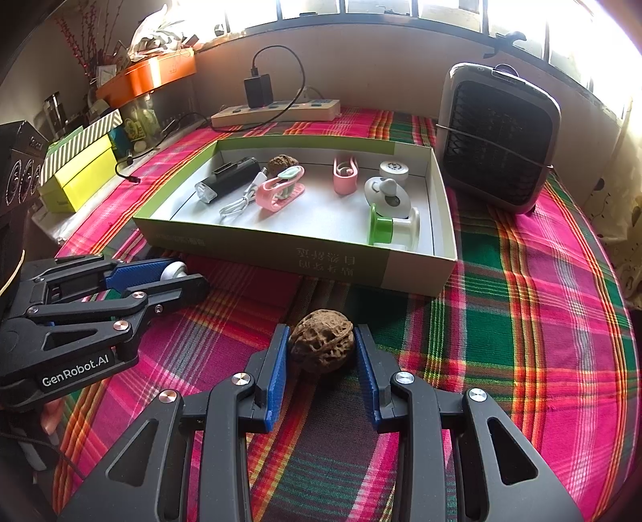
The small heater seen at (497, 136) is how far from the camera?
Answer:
Roughly 14.5 centimeters
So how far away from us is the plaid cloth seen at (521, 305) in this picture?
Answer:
Roughly 12.9 centimeters
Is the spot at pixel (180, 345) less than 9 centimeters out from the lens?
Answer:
No
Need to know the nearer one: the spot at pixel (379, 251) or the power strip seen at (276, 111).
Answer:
The spot at pixel (379, 251)
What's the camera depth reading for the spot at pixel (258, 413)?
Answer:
Roughly 6.7 centimeters
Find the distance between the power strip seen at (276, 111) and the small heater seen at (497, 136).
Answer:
Roughly 35.9 centimeters
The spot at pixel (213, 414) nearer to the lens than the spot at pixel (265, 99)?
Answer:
Yes
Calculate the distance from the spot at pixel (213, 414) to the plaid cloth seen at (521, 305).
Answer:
Roughly 18.7 centimeters
